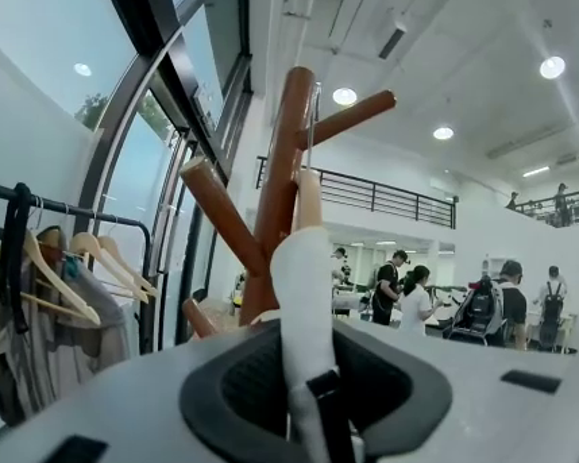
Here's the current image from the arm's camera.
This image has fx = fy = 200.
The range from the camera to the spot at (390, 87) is 144 inches.
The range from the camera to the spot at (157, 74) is 38 inches.
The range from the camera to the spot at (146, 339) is 33 inches.
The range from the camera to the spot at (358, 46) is 110 inches.
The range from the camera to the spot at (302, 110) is 7 inches.
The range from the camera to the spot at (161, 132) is 51 inches.
